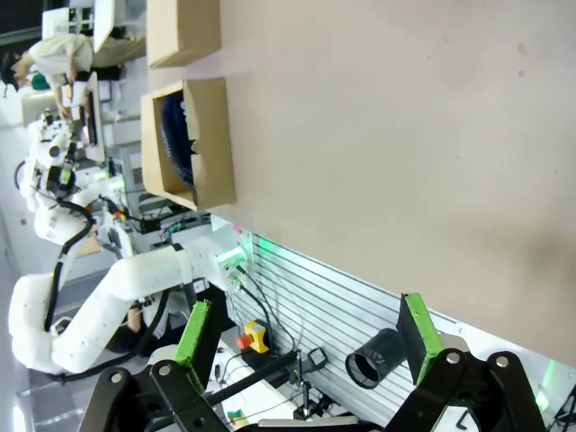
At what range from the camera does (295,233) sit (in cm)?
52.2

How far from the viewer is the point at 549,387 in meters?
0.33

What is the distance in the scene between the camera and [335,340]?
0.74m

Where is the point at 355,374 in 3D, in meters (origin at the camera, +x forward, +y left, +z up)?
(0.565, -0.126, -0.288)

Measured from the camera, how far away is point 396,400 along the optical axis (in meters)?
0.63

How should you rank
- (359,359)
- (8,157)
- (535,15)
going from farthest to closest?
(8,157)
(359,359)
(535,15)

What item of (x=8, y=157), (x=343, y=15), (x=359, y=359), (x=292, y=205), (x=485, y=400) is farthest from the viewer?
(x=8, y=157)

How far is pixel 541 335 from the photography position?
249mm

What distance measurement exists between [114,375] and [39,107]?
568.4cm

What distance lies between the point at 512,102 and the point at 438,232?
159 mm

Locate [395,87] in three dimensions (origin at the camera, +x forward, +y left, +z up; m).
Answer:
(0.321, -0.116, 0.145)

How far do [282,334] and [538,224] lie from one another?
2.606 feet

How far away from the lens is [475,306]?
308 millimetres

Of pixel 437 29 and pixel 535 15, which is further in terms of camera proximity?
pixel 437 29

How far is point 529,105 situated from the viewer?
0.22 meters

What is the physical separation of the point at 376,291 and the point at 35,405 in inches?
169.09

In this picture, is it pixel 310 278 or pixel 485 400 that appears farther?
pixel 310 278

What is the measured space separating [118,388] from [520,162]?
32.3 centimetres

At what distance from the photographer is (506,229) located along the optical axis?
0.27 metres

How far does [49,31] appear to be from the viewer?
2.63 m

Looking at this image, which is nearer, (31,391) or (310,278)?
(310,278)

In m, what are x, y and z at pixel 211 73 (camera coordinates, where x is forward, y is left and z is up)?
(0.599, 0.154, 0.299)
